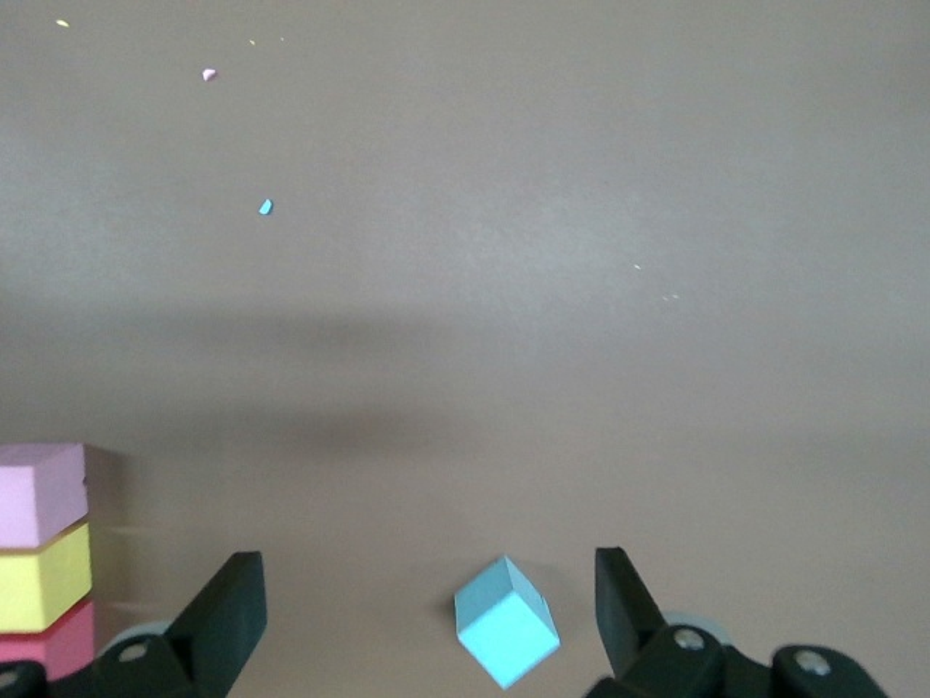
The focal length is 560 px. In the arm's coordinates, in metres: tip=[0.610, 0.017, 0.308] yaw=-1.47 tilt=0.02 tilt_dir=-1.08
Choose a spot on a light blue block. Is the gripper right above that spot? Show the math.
Light blue block: at (504, 626)
Where the gripper would land: (443, 383)
Error right in the picture ≈ 0.045 m
Error up in the picture ≈ -0.180 m
Picture right, in the arm's axes = (cos(yaw), sin(yaw)) = (cos(-1.47), sin(-1.47)) = (0.101, -0.995)
Picture up, in the arm's axes = (-sin(yaw), cos(yaw)) = (0.995, 0.101)
Move = error right × picture right + error up × picture up = 0.045 × (0.101, -0.995) + (-0.180) × (0.995, 0.101) = (-0.175, -0.063) m
New position = tip + move = (0.610, 0.017) + (-0.175, -0.063) = (0.435, -0.046) m
Distance to move = √((-0.175)² + (-0.063)²) = 0.186 m
Lined up (within 0.02 m)? 0.186 ≥ 0.02, so no
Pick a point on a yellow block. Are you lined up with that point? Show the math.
Yellow block: at (44, 580)
Where the gripper would land: (443, 383)
Error right in the picture ≈ -0.303 m
Error up in the picture ≈ -0.137 m
Picture right, in the arm's axes = (cos(yaw), sin(yaw)) = (cos(-1.47), sin(-1.47)) = (0.101, -0.995)
Picture up, in the arm's axes = (-sin(yaw), cos(yaw)) = (0.995, 0.101)
Move = error right × picture right + error up × picture up = -0.303 × (0.101, -0.995) + (-0.137) × (0.995, 0.101) = (-0.167, 0.288) m
New position = tip + move = (0.610, 0.017) + (-0.167, 0.288) = (0.443, 0.305) m
Distance to move = √((-0.167)² + 0.288²) = 0.333 m
Lined up (within 0.02 m)? 0.333 ≥ 0.02, so no
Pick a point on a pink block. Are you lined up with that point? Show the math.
Pink block: at (44, 493)
Where the gripper would land: (443, 383)
Error right in the picture ≈ -0.301 m
Error up in the picture ≈ -0.070 m
Picture right, in the arm's axes = (cos(yaw), sin(yaw)) = (cos(-1.47), sin(-1.47)) = (0.101, -0.995)
Picture up, in the arm's axes = (-sin(yaw), cos(yaw)) = (0.995, 0.101)
Move = error right × picture right + error up × picture up = -0.301 × (0.101, -0.995) + (-0.070) × (0.995, 0.101) = (-0.100, 0.292) m
New position = tip + move = (0.610, 0.017) + (-0.100, 0.292) = (0.510, 0.309) m
Distance to move = √((-0.100)² + 0.292²) = 0.309 m
Lined up (within 0.02 m)? 0.309 ≥ 0.02, so no
